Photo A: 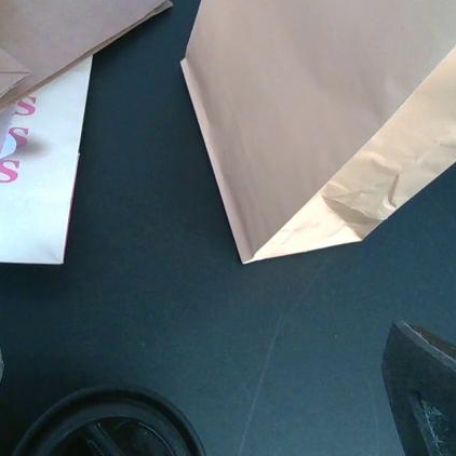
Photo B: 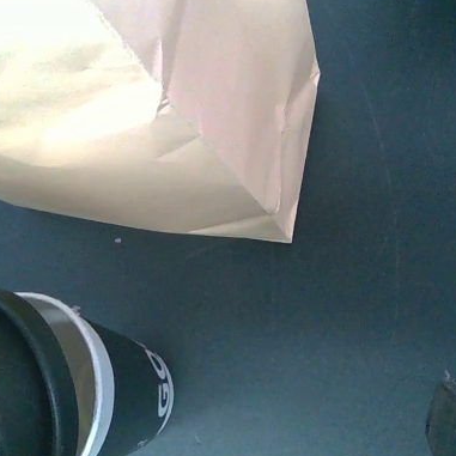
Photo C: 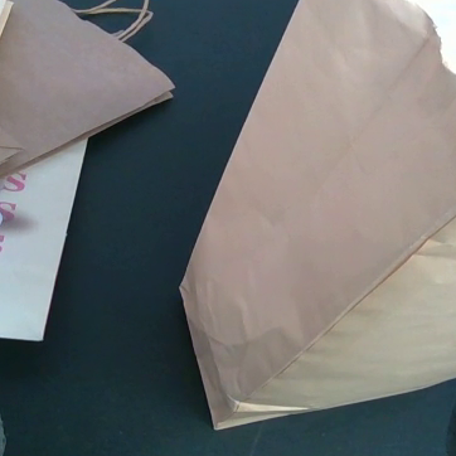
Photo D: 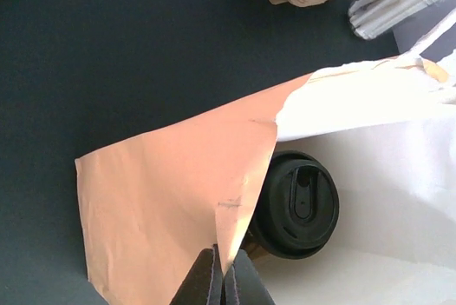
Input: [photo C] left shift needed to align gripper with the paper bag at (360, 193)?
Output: no
